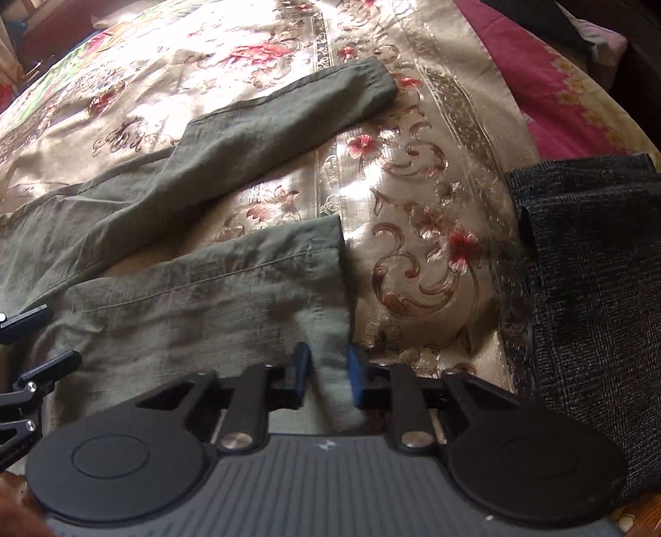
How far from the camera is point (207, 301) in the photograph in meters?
0.179

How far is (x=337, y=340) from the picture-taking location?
0.481 ft

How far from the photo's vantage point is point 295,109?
0.216 metres

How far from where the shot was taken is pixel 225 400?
0.079 m

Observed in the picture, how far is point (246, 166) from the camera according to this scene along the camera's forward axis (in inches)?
8.19

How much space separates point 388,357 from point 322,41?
36.0 cm

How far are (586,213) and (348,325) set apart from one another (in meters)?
0.153

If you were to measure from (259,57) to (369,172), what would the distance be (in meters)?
0.250

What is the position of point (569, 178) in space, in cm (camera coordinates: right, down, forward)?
(15.6, -6.3, 14.5)

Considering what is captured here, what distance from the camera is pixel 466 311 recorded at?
0.530 feet

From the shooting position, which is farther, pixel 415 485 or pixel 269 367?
pixel 269 367

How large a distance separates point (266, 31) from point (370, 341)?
417 millimetres

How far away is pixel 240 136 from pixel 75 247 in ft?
0.555

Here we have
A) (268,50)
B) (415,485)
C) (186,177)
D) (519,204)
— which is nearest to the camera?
(415,485)

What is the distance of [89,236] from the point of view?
194 millimetres

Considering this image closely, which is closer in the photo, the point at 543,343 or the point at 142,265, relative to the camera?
the point at 543,343

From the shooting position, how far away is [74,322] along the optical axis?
0.182m

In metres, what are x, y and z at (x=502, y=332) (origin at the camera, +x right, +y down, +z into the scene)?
(0.104, 0.033, 0.160)

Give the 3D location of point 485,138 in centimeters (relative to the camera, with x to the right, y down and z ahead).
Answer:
(12.1, -10.5, 19.7)

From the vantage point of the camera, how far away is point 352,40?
0.937 ft

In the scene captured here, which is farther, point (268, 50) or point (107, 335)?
point (268, 50)

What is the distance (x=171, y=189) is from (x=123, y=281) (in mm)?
76

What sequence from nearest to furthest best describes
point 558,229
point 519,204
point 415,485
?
point 415,485 → point 558,229 → point 519,204
